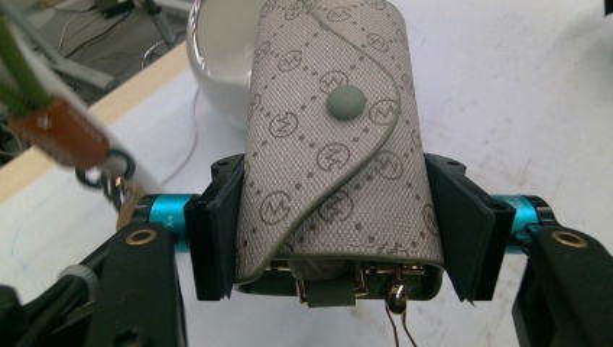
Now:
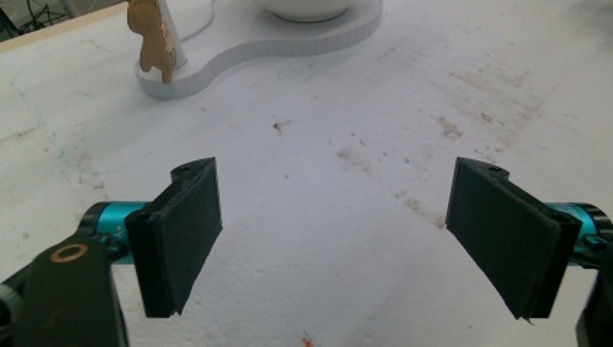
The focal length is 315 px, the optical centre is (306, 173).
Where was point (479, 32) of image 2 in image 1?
[474, 107]
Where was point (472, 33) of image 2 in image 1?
[466, 111]
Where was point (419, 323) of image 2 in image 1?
out of view
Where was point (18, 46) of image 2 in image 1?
[7, 197]
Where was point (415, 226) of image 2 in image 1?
out of view
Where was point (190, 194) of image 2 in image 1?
on the gripper
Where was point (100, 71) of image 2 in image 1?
[95, 222]
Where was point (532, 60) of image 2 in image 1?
[533, 142]
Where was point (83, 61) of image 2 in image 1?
[75, 209]
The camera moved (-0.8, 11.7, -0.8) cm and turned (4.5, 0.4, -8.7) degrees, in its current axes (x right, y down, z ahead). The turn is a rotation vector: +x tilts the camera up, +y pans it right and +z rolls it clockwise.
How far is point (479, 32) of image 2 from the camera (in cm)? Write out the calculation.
Same point in image 1: (474, 107)
Lens distortion: small
Without the rotation = (474, 107) rotated by (-4.5, -0.4, 8.7) degrees = (476, 158)
Disparity in y = 158 - 32 = 126 px
Pixels from centre = 158 - 173 = -15 px
Depth = (focal length * move down - pixels from centre * move ahead) / disparity = (315 * 11.7 - (-15) * (-0.8)) / 126 = (3685.5 - 12) / 126 = 3673.5 / 126 = 29.2 cm
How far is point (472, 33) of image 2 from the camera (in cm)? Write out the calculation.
Same point in image 1: (466, 111)
Lens distortion: small
Without the rotation = (466, 111) rotated by (-4.5, -0.4, 8.7) degrees = (467, 161)
Disparity in y = 161 - 33 = 128 px
Pixels from centre = 161 - 173 = -12 px
Depth = (focal length * move down - pixels from centre * move ahead) / disparity = (315 * 11.7 - (-12) * (-0.8)) / 128 = (3685.5 - 9.6) / 128 = 3675.9 / 128 = 28.7 cm
